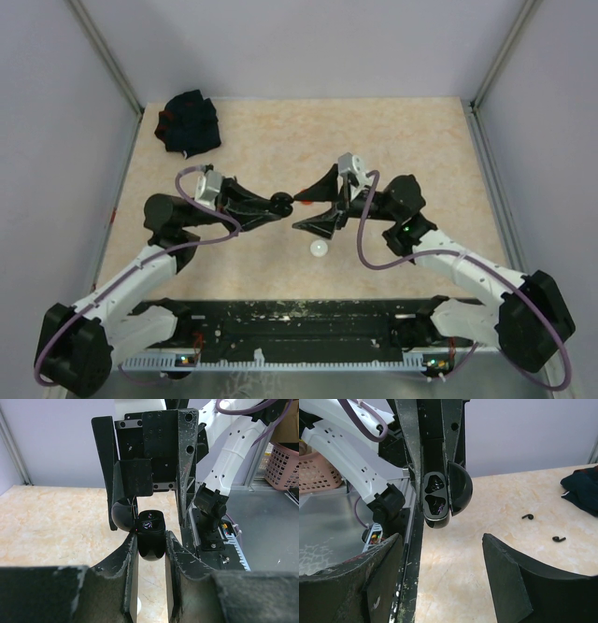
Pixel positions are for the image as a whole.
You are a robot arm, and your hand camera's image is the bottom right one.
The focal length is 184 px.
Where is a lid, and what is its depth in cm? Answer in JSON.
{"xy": [460, 488], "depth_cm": 13.0}
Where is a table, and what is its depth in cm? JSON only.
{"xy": [509, 488], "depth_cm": 65.7}
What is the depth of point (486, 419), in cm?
65.1
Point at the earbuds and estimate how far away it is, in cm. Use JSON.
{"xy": [529, 517], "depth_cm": 53.7}
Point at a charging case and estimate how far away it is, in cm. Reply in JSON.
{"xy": [435, 497], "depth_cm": 14.1}
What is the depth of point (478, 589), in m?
0.40
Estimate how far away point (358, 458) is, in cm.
42.4
